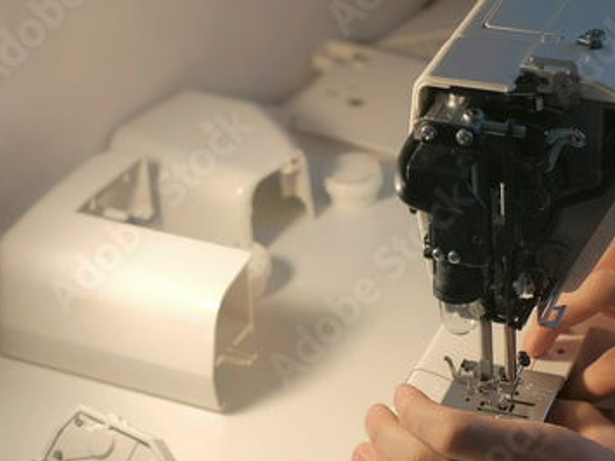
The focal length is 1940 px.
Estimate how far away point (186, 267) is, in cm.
112.6
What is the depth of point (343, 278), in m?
1.225
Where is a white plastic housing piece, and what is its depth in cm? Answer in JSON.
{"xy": [122, 290], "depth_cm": 112.2}
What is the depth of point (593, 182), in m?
0.938
